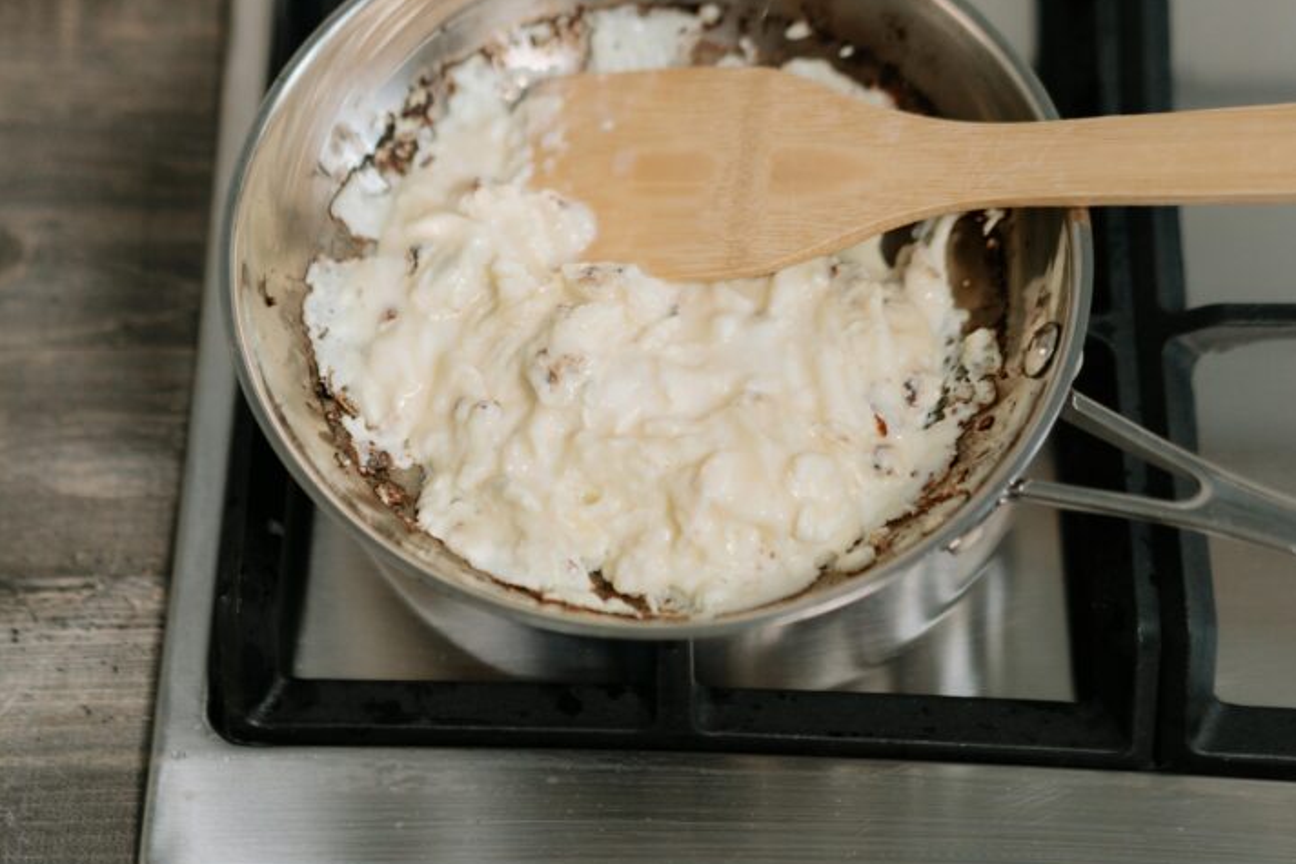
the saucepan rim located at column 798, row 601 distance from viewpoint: 48cm
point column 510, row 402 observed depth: 52cm
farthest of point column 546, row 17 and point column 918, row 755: point column 546, row 17
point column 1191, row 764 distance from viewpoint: 49cm
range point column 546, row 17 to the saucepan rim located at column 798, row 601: 18cm
